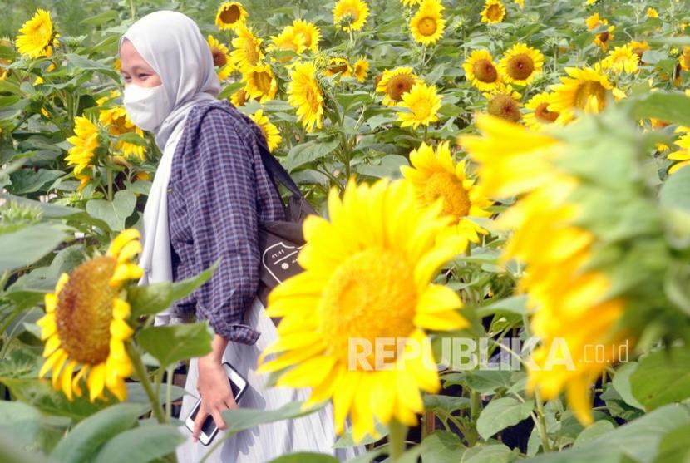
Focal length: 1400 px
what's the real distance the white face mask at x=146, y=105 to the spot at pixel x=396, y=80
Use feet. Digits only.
2.5
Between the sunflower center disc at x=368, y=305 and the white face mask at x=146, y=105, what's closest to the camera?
sunflower center disc
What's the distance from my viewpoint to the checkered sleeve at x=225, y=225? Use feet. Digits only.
8.7
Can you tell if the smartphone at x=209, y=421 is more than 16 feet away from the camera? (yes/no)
No
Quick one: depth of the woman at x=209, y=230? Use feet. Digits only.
8.9
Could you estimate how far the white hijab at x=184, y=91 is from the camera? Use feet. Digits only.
9.7
